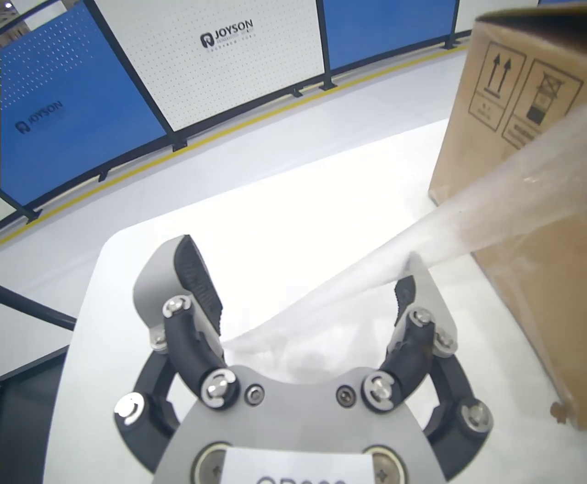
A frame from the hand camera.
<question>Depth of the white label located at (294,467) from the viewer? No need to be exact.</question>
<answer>0.05m.</answer>
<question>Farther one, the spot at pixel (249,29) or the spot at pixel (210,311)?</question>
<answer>The spot at pixel (249,29).</answer>
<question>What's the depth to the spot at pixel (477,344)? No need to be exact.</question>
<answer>0.16m.</answer>
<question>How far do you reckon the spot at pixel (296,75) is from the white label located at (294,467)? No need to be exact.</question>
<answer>2.40m.</answer>
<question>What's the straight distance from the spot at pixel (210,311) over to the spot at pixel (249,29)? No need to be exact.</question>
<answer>2.19m.</answer>
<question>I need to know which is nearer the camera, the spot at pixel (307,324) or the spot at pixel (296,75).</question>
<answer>The spot at pixel (307,324).</answer>
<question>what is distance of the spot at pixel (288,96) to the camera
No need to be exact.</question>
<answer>2.04m.</answer>
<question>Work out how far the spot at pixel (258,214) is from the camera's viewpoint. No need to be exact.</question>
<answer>0.29m.</answer>
